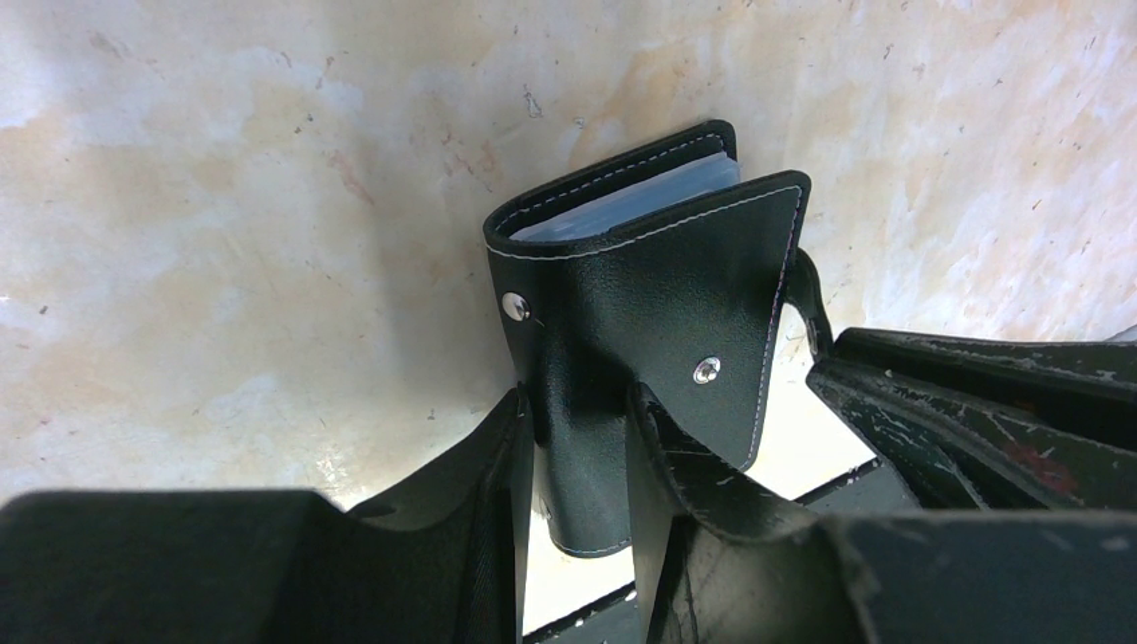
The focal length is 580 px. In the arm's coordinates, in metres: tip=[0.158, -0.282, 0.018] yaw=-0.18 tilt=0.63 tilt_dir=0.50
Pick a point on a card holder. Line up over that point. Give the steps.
Card holder: pixel (637, 301)
Spot straight below the gripper: (578, 397)
Error right in the image ≈ 0.010 m
Error up in the image ≈ 0.029 m
Image right, in the arm's axes = (cos(yaw), sin(yaw)) = (cos(-0.18), sin(-0.18)) = (0.984, -0.179)
Image up, in the arm's axes = (-sin(yaw), cos(yaw)) = (0.179, 0.984)
Move = error right × image right + error up × image up = 0.010 × (0.984, -0.179) + 0.029 × (0.179, 0.984) = (0.015, 0.027) m
New position = tip + move = (0.158, -0.282) + (0.015, 0.027) = (0.173, -0.255) m
Distance to move = √(0.015² + 0.027²) = 0.031 m
Lined up before moving (within 0.02 m)? 0.031 ≥ 0.02, so no
